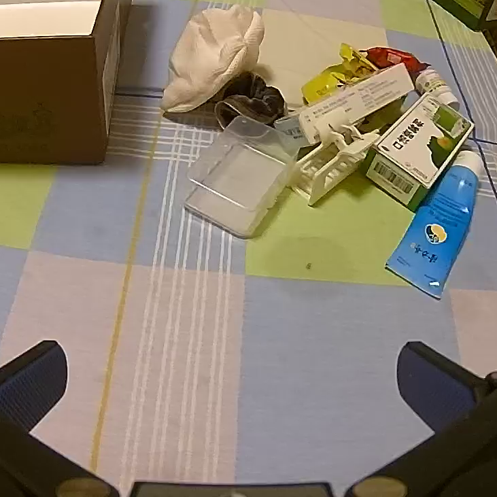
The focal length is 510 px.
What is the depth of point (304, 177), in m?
0.372
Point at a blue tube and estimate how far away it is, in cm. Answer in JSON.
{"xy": [423, 259], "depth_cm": 34.8}
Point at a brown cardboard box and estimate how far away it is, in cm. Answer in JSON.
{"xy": [20, 75], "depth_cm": 29.7}
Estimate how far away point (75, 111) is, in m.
0.328
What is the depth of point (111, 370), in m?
0.279
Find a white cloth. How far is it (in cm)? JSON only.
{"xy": [219, 41], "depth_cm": 38.8}
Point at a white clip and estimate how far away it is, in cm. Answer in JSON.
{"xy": [340, 151], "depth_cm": 35.8}
